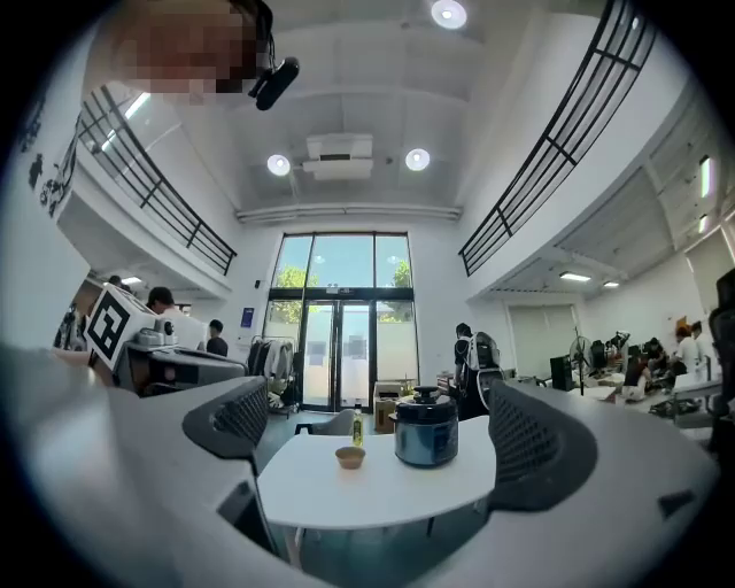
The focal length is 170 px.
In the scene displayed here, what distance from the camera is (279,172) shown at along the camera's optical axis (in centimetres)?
345.4

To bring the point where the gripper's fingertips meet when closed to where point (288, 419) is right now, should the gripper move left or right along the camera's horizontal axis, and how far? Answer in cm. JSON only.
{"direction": "left", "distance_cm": 171.4}

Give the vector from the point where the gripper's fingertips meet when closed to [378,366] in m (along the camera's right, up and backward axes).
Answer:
(0.127, -1.552, -3.841)

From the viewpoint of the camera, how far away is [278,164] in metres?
3.267

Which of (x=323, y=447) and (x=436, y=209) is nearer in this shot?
(x=323, y=447)

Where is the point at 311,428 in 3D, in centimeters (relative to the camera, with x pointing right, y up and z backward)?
(-54.2, -114.7, -127.9)

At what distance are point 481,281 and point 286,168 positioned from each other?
17.583ft

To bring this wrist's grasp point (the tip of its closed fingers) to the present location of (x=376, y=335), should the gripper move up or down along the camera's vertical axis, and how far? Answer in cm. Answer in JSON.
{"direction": "down", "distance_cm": 84.8}

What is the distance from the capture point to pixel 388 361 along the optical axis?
3983 millimetres

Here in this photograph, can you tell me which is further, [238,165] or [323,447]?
[238,165]

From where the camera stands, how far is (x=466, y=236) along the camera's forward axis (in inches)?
165.40

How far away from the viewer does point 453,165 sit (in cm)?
371.7

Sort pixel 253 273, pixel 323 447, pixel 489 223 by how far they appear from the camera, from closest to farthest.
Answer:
1. pixel 323 447
2. pixel 489 223
3. pixel 253 273

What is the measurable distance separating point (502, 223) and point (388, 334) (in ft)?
11.484

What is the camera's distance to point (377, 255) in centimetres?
486.2

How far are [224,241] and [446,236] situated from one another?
6.412 metres

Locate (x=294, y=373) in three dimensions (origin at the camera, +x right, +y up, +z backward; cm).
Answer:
(-179.8, -171.2, -360.3)

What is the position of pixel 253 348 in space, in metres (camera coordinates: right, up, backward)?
(-2.748, -1.137, -3.448)

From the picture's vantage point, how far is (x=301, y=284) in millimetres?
4568

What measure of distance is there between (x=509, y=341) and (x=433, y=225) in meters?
3.873

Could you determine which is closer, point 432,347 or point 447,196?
point 432,347

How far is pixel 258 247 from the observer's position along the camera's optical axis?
180.17 inches

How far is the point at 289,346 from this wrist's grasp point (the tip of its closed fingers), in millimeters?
4080

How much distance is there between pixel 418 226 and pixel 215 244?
19.046 ft

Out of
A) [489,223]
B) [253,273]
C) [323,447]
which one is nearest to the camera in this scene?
[323,447]

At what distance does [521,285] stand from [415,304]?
2802 millimetres

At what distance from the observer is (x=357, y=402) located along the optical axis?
146.51 inches
